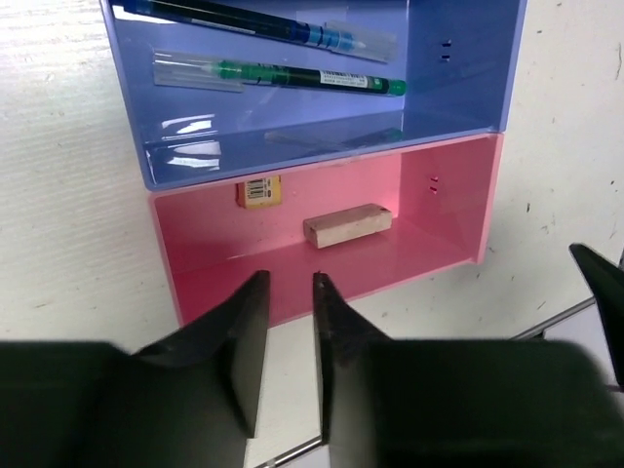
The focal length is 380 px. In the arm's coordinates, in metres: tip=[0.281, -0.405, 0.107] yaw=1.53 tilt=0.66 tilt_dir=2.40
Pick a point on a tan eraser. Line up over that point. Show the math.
Tan eraser: at (258, 191)
Where the gripper would land: (229, 215)
Offset right in the image ≈ 0.014 m
Offset up in the image ≈ 0.017 m
Image right, in the arm's axes = (cos(yaw), sin(yaw)) = (cos(1.53), sin(1.53)) = (0.041, 0.999)
Image up, in the arm's axes = (-sin(yaw), cos(yaw)) = (-0.999, 0.041)
Move = offset right × image right + offset up × image up = 0.014 × (0.041, 0.999) + 0.017 × (-0.999, 0.041) = (-0.016, 0.015) m
Target = tip + move = (0.281, -0.405) + (-0.016, 0.015) = (0.265, -0.390) m
Distance to move = √((-0.016)² + 0.015²) = 0.022 m
Lined up before the move (within 0.02 m)? 0.022 ≥ 0.02, so no
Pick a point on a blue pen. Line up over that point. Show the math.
Blue pen: at (273, 24)
Where the gripper would land: (229, 215)
Offset right in the image ≈ 0.026 m
Offset up in the image ≈ 0.097 m
Image right, in the arm's axes = (cos(yaw), sin(yaw)) = (cos(1.53), sin(1.53)) = (0.041, 0.999)
Image up, in the arm's axes = (-sin(yaw), cos(yaw)) = (-0.999, 0.041)
Move = offset right × image right + offset up × image up = 0.026 × (0.041, 0.999) + 0.097 × (-0.999, 0.041) = (-0.096, 0.030) m
Target = tip + move = (0.281, -0.405) + (-0.096, 0.030) = (0.185, -0.375) m
Distance to move = √((-0.096)² + 0.030²) = 0.101 m
Lined up before the move (within 0.02 m)? 0.101 ≥ 0.02, so no
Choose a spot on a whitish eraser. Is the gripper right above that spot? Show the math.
Whitish eraser: at (347, 224)
Where the gripper would land: (229, 215)
Offset right in the image ≈ 0.067 m
Offset up in the image ≈ -0.009 m
Image right, in the arm's axes = (cos(yaw), sin(yaw)) = (cos(1.53), sin(1.53)) = (0.041, 0.999)
Image up, in the arm's axes = (-sin(yaw), cos(yaw)) = (-0.999, 0.041)
Move = offset right × image right + offset up × image up = 0.067 × (0.041, 0.999) + (-0.009) × (-0.999, 0.041) = (0.012, 0.067) m
Target = tip + move = (0.281, -0.405) + (0.012, 0.067) = (0.293, -0.338) m
Distance to move = √(0.012² + 0.067²) = 0.068 m
Lined up (within 0.02 m)? 0.068 ≥ 0.02, so no
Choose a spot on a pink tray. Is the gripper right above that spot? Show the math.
Pink tray: at (448, 205)
Where the gripper would land: (229, 215)
Offset right in the image ≈ 0.120 m
Offset up in the image ≈ 0.004 m
Image right, in the arm's axes = (cos(yaw), sin(yaw)) = (cos(1.53), sin(1.53)) = (0.041, 0.999)
Image up, in the arm's axes = (-sin(yaw), cos(yaw)) = (-0.999, 0.041)
Move = offset right × image right + offset up × image up = 0.120 × (0.041, 0.999) + 0.004 × (-0.999, 0.041) = (0.001, 0.120) m
Target = tip + move = (0.281, -0.405) + (0.001, 0.120) = (0.282, -0.285) m
Distance to move = √(0.001² + 0.120²) = 0.120 m
Lined up (within 0.02 m)? 0.120 ≥ 0.02, so no
